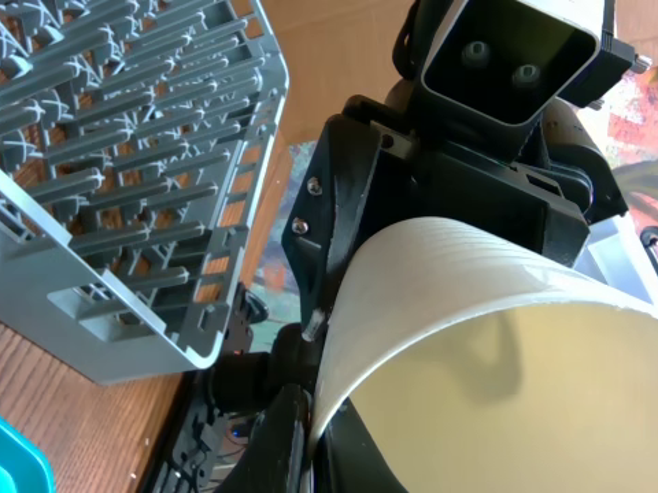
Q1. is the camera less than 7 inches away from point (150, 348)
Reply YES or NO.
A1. NO

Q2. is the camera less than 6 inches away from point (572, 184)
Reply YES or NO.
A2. NO

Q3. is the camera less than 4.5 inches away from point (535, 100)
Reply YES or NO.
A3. NO

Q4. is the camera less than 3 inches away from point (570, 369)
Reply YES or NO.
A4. NO

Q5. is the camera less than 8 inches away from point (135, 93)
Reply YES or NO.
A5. NO

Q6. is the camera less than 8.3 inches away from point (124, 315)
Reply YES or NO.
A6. NO

